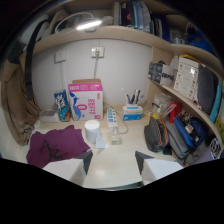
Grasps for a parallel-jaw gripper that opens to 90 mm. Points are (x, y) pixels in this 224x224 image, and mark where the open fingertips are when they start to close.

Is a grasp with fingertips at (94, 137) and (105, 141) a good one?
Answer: Yes

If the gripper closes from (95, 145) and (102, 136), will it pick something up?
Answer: No

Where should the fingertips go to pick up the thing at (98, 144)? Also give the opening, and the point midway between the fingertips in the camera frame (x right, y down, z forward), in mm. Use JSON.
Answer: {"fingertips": [[92, 140], [106, 141]], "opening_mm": 69, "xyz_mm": [-62, 136, 402]}

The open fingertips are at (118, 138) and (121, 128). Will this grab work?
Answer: No

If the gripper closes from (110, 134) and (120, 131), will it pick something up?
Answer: Yes

